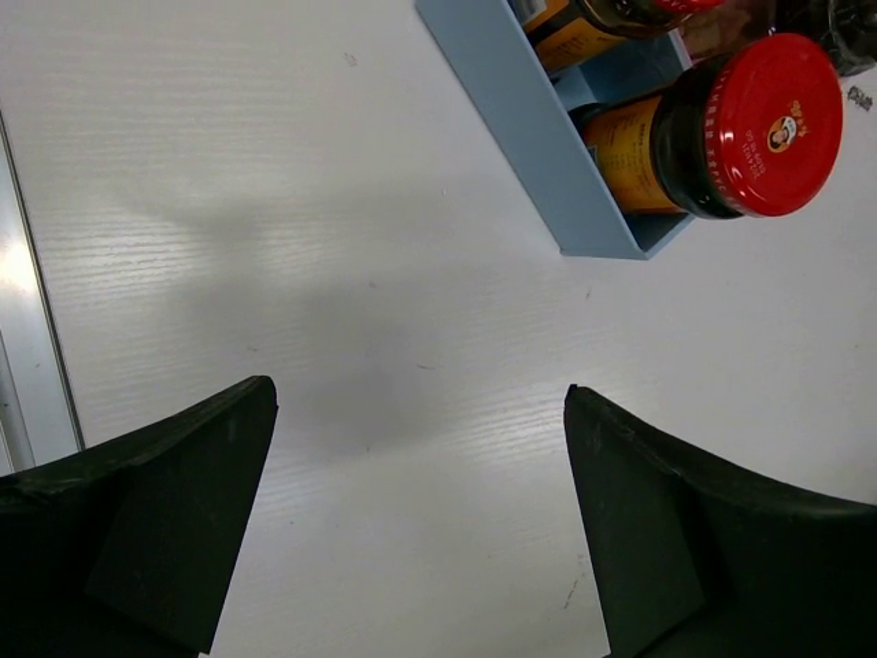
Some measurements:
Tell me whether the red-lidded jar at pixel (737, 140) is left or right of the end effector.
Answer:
The red-lidded jar at pixel (737, 140)? right.
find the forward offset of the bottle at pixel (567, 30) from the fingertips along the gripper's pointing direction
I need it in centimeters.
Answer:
Approx. 15.1 cm.
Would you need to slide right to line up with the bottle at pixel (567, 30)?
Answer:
yes
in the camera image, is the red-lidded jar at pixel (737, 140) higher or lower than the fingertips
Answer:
The red-lidded jar at pixel (737, 140) is higher in the camera image.
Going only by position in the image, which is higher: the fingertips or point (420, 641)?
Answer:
In the image, the fingertips appear higher than point (420, 641).
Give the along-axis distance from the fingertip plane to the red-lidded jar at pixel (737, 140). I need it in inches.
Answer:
Something like 3.7 in.
